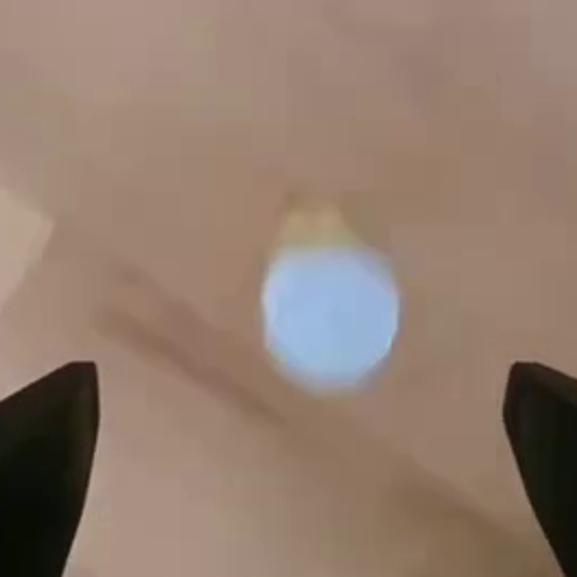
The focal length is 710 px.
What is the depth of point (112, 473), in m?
0.223
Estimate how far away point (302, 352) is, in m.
0.138
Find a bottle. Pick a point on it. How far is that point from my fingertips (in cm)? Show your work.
Where the fingertips would meet: at (319, 391), depth ≈ 10.9 cm
Bottle: at (331, 320), depth ≈ 13.7 cm
Forward = object depth - fingertip depth = 13.7 - 10.9 = 2.8 cm
Right of the fingertips ≈ 0.5 cm
Down from the fingertips ≈ -0.9 cm
Distance = sqrt(forward^2 + right^2 + down^2) = sqrt(2.8^2 + 0.5^2 + (-0.9)^2) = 3.0 cm
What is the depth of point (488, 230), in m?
0.197
